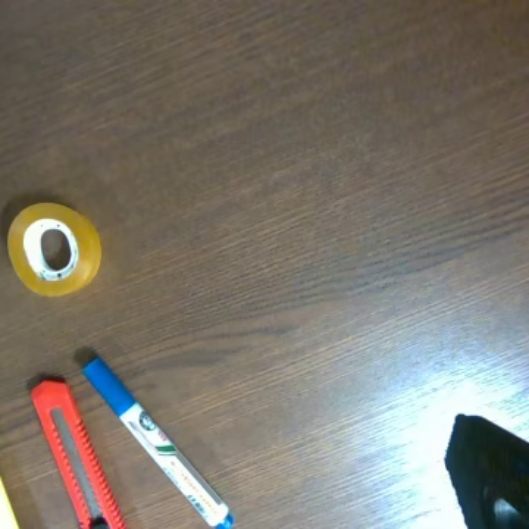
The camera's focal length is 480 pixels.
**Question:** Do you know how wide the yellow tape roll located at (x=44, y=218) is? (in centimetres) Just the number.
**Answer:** 5.4

